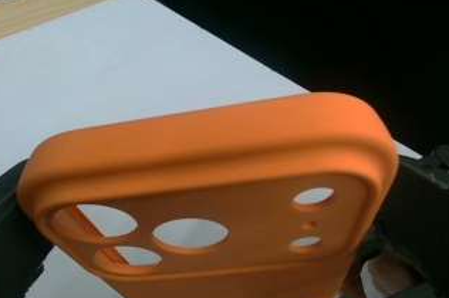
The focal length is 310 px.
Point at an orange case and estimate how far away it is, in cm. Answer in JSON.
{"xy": [211, 163], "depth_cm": 5.6}
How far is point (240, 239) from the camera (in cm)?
7.5
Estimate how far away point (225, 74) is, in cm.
39.9
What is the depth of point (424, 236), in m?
0.071
